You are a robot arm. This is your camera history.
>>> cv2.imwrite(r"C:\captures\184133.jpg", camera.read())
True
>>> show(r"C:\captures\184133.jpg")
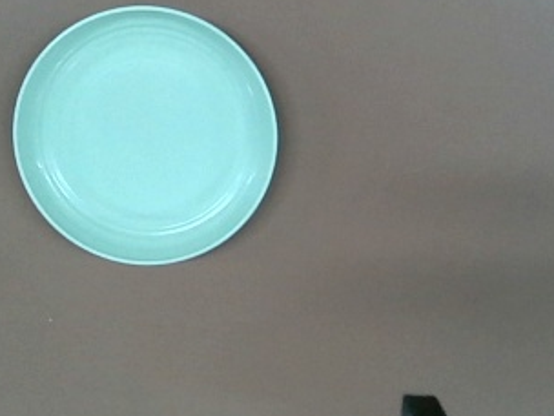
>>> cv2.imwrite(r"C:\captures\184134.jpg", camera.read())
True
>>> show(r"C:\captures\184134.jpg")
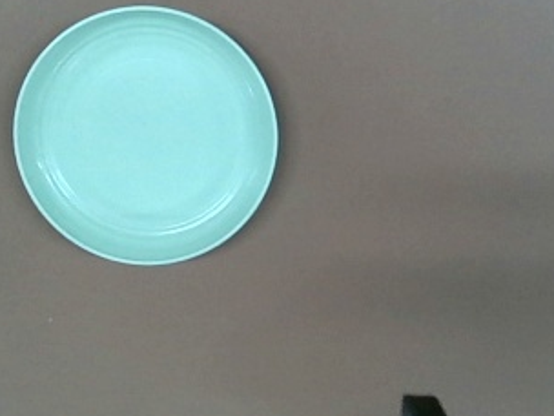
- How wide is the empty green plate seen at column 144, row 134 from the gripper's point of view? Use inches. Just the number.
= 7.9
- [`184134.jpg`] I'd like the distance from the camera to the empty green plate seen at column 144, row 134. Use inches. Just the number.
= 21.8
